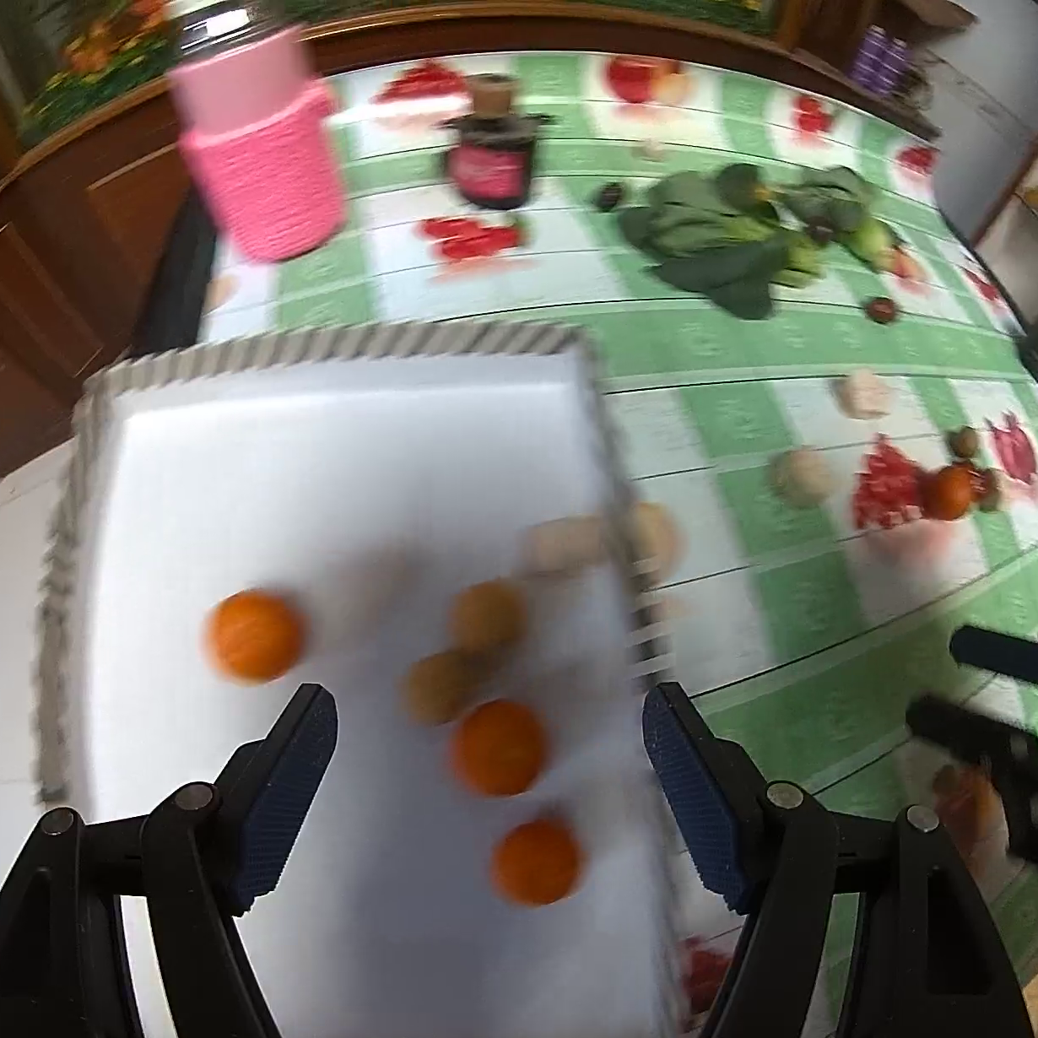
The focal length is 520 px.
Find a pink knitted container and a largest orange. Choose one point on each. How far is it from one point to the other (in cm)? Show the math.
Pink knitted container: at (267, 181), depth: about 20.4 cm
Largest orange: at (497, 740), depth: about 15.5 cm
Gap across the image: about 28.1 cm
Depth gap = 20.4 - 15.5 = 4.9 cm
Distance = sqrt(gap across the image^2 + depth gap^2) = sqrt(28.1^2 + 4.9^2) = 28.5 cm
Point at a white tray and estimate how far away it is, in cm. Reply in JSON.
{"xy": [375, 478], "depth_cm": 20.7}
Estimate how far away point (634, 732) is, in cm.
18.1
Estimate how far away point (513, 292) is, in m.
0.253
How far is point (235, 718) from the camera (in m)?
0.171
